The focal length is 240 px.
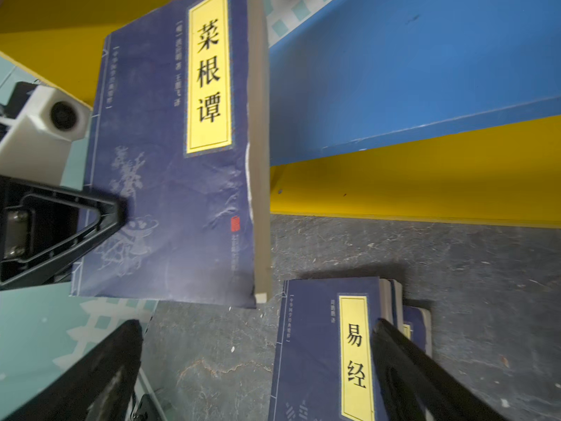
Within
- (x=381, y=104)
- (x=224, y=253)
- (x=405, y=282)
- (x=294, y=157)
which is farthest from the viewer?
(x=405, y=282)

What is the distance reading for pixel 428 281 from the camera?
0.794 ft

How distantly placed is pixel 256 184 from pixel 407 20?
175 millimetres

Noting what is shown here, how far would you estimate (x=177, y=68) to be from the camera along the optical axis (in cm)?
15.0

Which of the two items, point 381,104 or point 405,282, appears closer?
point 381,104

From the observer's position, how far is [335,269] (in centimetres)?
31.0

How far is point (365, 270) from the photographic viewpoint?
0.284 meters

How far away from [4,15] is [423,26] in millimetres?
374

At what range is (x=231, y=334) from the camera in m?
0.382

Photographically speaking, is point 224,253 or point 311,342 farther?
point 311,342

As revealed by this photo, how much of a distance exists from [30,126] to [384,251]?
345 millimetres

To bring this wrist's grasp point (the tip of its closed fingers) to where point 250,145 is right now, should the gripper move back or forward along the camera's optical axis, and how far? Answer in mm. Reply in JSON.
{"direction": "forward", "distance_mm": 34}

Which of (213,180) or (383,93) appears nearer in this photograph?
(213,180)

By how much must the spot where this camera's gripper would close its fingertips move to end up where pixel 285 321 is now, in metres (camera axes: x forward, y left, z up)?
(0.196, -0.014, -0.078)

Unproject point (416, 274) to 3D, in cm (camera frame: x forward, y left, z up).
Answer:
(25.1, -13.3, -5.9)

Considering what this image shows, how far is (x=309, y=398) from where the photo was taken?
0.784 ft

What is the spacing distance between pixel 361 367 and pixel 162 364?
445mm

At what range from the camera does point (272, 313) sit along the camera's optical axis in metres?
0.345

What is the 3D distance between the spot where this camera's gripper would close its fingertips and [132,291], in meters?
0.091

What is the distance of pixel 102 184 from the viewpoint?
153mm

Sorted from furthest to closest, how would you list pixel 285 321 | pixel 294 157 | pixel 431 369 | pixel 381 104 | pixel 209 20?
pixel 285 321, pixel 294 157, pixel 381 104, pixel 209 20, pixel 431 369

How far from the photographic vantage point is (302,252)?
35.2cm

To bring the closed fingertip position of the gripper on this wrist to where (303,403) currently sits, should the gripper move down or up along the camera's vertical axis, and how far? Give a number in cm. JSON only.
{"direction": "down", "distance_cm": 13.1}

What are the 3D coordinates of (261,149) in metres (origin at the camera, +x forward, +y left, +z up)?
(0.136, 0.012, 0.033)

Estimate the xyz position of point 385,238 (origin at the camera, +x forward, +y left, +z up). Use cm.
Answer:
(28.4, -11.8, -2.9)

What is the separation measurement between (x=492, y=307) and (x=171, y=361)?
50.9 cm

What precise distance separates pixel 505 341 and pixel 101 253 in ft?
0.974
